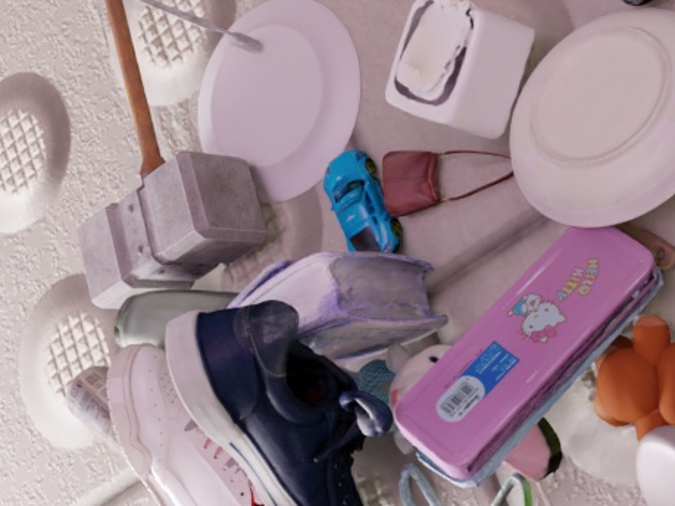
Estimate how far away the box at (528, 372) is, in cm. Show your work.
Opposite edges: (421, 461), (640, 241)
Physical size ≈ 21.8 cm
Apparent size = √((640 − 421)² + (461 − 241)²) = 310 px
Focal length ≈ 1350 px
Distance = focal length × physical size ÷ apparent size = 1350 × 21.8 ÷ 310 = 94.9 cm
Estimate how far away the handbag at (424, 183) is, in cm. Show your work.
Opposite edges: (382, 187), (508, 156)
Physical size ≈ 10.5 cm
Apparent size = √((508 − 382)² + (187 − 156)²) = 130 px
Distance = focal length × physical size ÷ apparent size = 1350 × 10.5 ÷ 130 = 109.0 cm
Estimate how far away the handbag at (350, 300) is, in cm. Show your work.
Opposite edges: (233, 307), (413, 258)
Physical size ≈ 14.6 cm
Apparent size = √((413 − 233)² + (307 − 258)²) = 187 px
Distance = focal length × physical size ÷ apparent size = 1350 × 14.6 ÷ 187 = 105.4 cm
